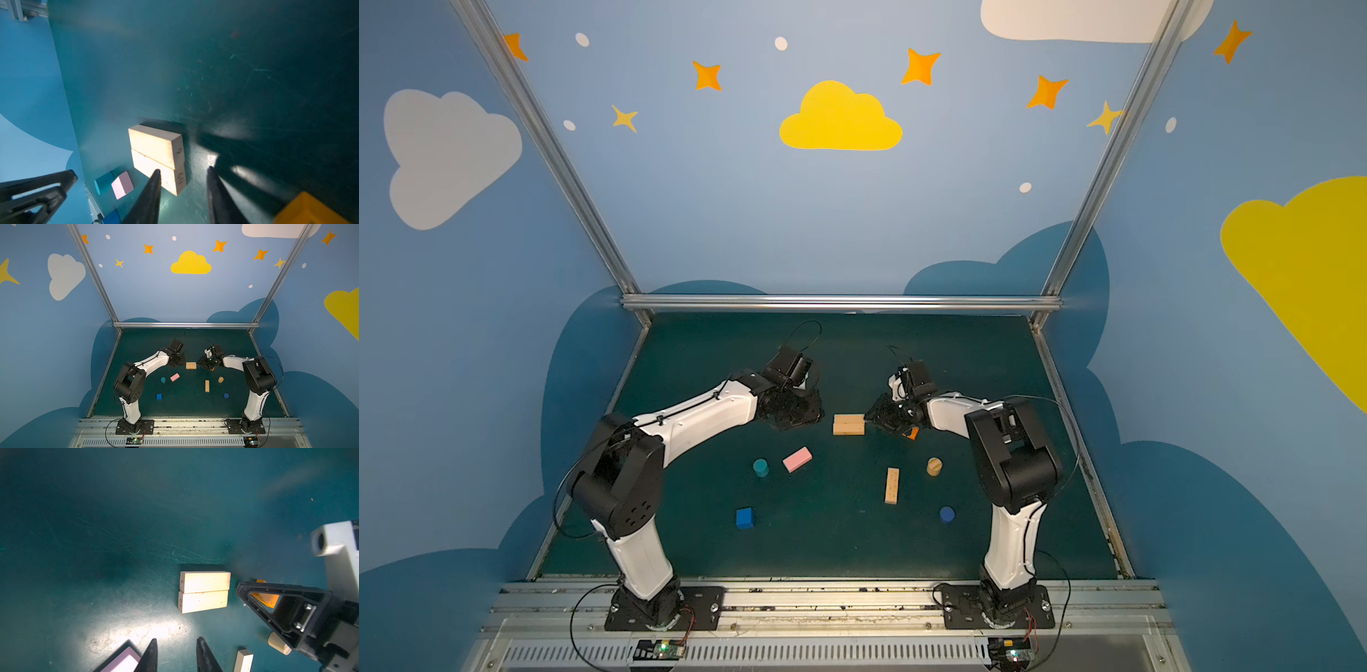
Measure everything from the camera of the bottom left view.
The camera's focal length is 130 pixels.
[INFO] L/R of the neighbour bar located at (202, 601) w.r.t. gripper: Right
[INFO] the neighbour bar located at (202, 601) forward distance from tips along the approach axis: 2.9 inches
